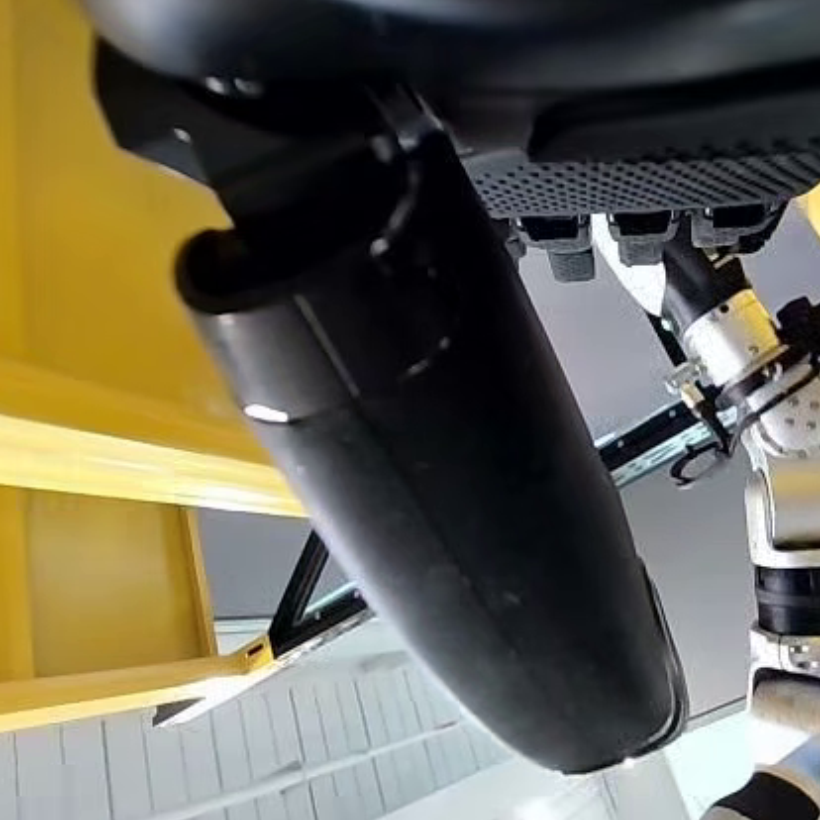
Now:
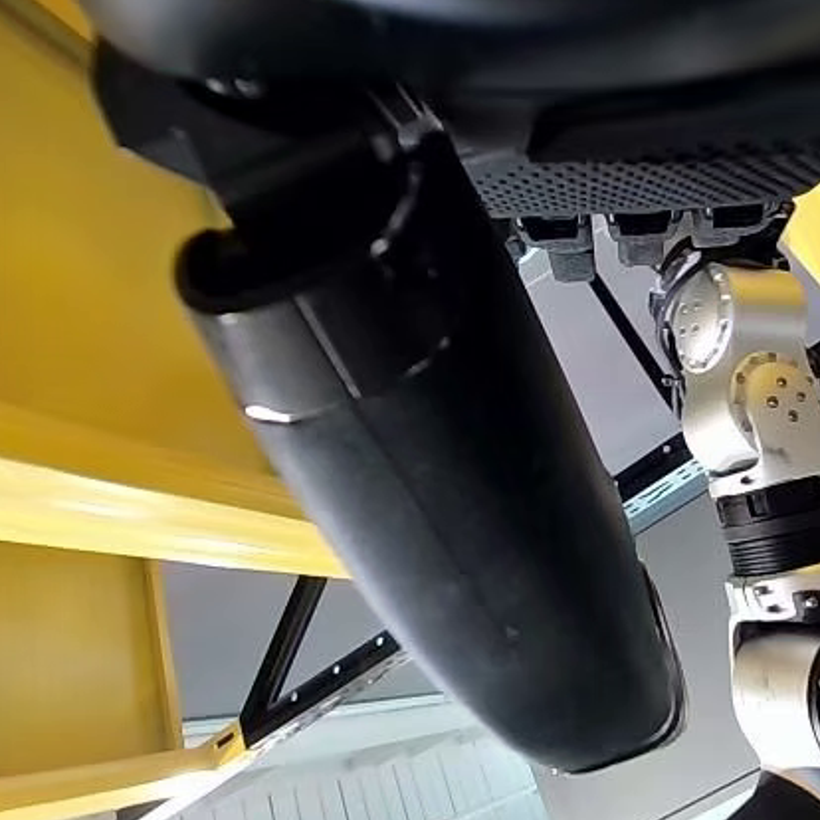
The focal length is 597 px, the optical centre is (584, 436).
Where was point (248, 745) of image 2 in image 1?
[276, 656]
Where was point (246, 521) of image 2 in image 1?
[270, 478]
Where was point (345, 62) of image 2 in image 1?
on the gripper
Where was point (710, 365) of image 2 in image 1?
moved
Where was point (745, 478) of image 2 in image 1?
moved
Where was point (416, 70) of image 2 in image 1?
on the gripper
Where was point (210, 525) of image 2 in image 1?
[239, 481]
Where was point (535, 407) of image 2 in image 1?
on the gripper
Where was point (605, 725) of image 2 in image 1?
on the gripper
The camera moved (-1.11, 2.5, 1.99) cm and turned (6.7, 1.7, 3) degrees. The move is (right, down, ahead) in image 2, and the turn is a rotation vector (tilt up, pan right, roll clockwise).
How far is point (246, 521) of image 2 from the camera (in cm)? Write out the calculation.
In image 1: (270, 478)
Lens distortion: small
Without the rotation = (270, 478) rotated by (-6.7, -1.7, -3) degrees = (246, 568)
Parallax in y = 568 − 521 = 47 px
Pixels from centre = 568 − 436 = 132 px
Depth = (focal length × move down − pixels from centre × move ahead) / parallax = (597 × 2.5 − 132 × 1.99) / 47 = (1492.5 − 262.68) / 47 = 1229.82 / 47 = 26.2 cm
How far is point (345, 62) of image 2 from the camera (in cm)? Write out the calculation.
In image 1: it moves with the camera, so can't triangulate
Depth by eye ≈ 4.5 cm
